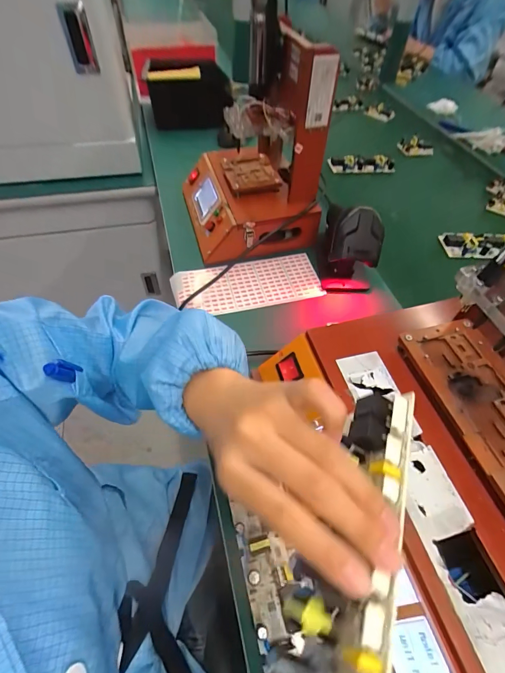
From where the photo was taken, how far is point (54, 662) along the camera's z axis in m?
0.179

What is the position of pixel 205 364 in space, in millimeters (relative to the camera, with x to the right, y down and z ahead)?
(-38, 23, 265)

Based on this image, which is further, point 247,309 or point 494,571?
point 247,309

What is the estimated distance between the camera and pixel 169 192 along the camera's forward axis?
3.069 ft

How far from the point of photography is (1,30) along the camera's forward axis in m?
0.662

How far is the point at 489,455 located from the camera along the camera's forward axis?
0.293 metres

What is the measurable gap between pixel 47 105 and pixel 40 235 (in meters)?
0.319

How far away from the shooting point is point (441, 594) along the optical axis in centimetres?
24.6

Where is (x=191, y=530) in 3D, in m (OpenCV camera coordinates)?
(-0.087, 0.275, 0.467)

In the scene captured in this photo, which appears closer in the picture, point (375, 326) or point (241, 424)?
point (241, 424)

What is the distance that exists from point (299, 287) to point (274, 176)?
20.2 centimetres

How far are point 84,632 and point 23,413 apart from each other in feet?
0.469

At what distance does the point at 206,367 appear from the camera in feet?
0.874

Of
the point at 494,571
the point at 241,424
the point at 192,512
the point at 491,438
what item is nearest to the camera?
the point at 241,424

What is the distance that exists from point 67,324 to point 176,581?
0.344m

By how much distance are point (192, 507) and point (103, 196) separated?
783 millimetres

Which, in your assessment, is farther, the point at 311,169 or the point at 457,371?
the point at 311,169

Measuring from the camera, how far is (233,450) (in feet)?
0.575

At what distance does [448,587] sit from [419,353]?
201mm

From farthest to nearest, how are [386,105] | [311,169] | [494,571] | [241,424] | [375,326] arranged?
1. [386,105]
2. [311,169]
3. [375,326]
4. [494,571]
5. [241,424]

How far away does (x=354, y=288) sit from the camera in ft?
1.815

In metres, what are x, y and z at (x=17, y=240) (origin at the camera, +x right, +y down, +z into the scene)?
(-0.639, -0.261, 0.898)

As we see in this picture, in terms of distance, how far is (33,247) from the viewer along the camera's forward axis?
3.030 ft
